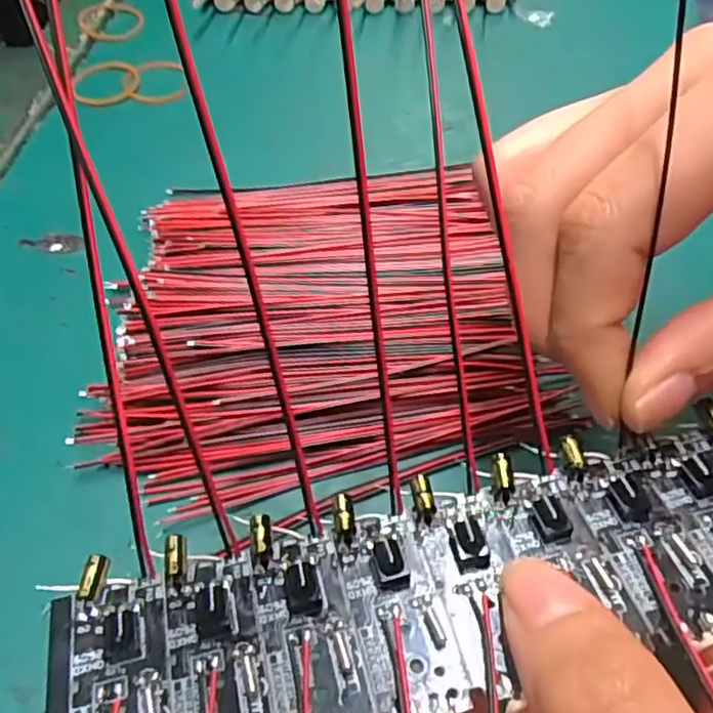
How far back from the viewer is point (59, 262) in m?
0.253

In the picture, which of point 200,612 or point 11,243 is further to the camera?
point 11,243

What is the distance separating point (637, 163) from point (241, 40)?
0.283 metres

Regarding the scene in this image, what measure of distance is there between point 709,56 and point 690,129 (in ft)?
0.053

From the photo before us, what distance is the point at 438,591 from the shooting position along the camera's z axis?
11.9cm

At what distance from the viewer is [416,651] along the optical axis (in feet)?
0.368

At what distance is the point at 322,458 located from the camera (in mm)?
202

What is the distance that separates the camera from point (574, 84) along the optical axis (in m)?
0.690

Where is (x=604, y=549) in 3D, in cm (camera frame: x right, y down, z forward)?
(4.5, 3.5, 12.3)

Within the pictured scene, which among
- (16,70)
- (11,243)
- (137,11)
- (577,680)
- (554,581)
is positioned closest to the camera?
(577,680)

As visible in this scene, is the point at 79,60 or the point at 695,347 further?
the point at 79,60

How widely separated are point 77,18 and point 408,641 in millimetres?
354

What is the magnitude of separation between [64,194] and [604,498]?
0.233 meters

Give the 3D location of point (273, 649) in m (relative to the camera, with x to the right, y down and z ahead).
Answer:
(-0.014, 0.049, 0.113)

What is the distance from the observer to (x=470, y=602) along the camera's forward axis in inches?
4.64

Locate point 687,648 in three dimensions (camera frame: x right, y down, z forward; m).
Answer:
(0.054, 0.047, 0.109)

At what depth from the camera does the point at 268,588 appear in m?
0.121

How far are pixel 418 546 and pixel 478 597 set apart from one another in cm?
1.4

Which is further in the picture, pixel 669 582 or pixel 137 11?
pixel 137 11

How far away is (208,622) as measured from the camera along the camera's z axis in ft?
0.383

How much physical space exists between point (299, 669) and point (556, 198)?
3.87 inches

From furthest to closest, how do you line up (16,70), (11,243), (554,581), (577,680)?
(16,70) → (11,243) → (554,581) → (577,680)

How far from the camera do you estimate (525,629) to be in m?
0.104
